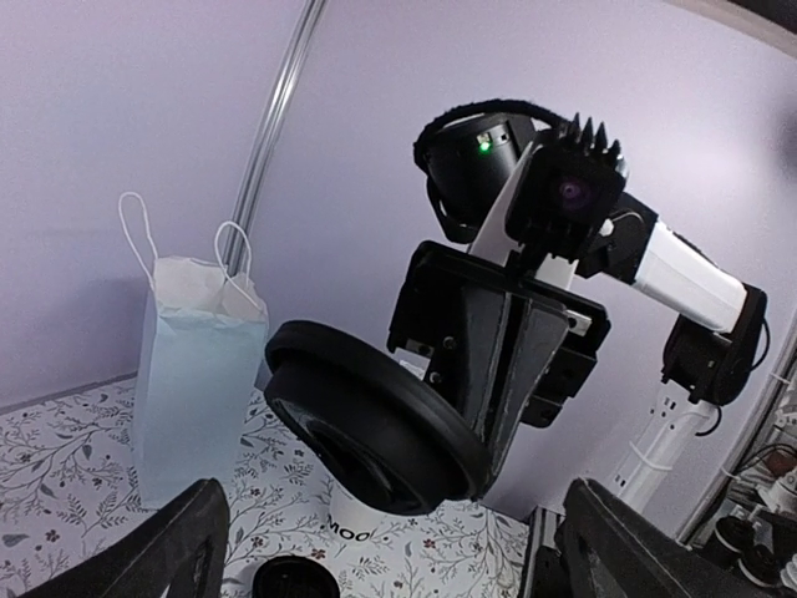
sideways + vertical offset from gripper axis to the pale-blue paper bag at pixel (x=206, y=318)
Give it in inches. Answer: left by 7.1 in and down by 3.7 in
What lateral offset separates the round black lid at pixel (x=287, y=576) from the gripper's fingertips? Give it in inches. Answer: left by 4.5 in
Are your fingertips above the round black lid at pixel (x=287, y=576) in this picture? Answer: yes
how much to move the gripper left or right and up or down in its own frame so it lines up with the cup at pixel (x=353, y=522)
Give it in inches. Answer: left by 2.0 in and down by 14.3 in
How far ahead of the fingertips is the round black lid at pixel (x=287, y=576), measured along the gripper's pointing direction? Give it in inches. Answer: 5.7 in
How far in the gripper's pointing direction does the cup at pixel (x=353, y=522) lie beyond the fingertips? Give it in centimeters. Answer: 23.6 cm
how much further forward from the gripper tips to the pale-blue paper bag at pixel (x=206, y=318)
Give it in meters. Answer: 0.265 m
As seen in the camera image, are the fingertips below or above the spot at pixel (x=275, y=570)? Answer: above
